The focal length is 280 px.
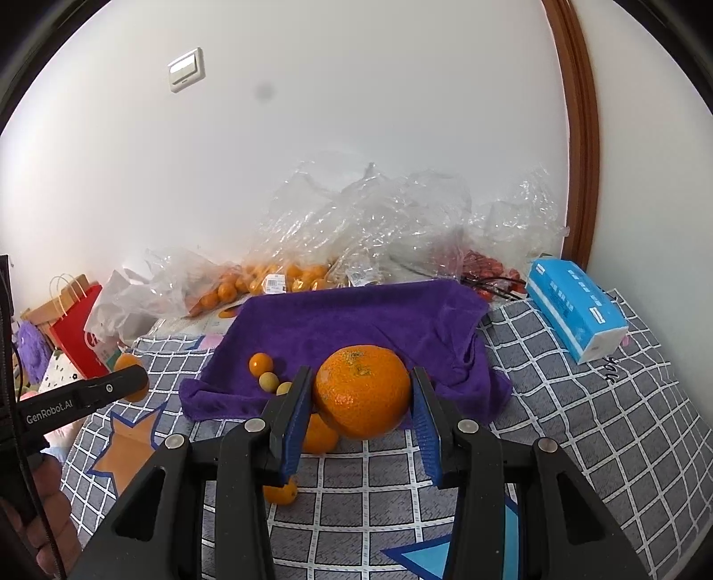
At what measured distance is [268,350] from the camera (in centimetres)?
36.9

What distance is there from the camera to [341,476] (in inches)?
8.52

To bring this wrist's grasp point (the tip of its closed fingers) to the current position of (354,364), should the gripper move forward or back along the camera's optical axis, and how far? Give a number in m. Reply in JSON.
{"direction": "back", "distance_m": 0.026}

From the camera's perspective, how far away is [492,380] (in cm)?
26.3

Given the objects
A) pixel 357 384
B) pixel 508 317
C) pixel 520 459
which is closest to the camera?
pixel 520 459

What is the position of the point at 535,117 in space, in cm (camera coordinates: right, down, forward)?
(34.9, -37.5, 37.2)

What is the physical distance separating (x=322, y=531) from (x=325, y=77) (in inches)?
24.78

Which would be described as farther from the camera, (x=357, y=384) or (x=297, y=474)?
(x=297, y=474)

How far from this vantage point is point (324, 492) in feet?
0.668

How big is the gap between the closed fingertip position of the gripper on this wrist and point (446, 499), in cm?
15.5

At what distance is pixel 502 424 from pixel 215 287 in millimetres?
529

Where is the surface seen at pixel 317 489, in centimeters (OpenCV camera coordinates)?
(-4.0, 16.9, 20.7)

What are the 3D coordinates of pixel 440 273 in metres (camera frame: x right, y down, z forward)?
(0.124, -0.048, 0.416)

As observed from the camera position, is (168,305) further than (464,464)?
Yes

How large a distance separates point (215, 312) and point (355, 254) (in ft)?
0.968

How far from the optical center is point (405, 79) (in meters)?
0.366

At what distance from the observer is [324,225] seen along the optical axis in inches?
18.39

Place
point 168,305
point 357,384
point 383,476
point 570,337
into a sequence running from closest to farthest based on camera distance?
point 357,384 → point 383,476 → point 570,337 → point 168,305

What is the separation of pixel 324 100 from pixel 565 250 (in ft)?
1.998

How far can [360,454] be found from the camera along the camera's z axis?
0.770ft

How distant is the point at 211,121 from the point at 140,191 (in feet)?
0.880

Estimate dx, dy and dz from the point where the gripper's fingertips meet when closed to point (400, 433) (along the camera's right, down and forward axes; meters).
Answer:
(0.037, 0.089, 0.116)

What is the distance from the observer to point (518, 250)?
1.415ft

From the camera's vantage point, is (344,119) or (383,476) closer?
(383,476)

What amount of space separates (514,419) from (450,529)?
0.124 meters

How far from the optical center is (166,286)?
1.245 feet

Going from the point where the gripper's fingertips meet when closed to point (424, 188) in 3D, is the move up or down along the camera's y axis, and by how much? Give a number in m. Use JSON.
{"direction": "up", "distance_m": 0.174}
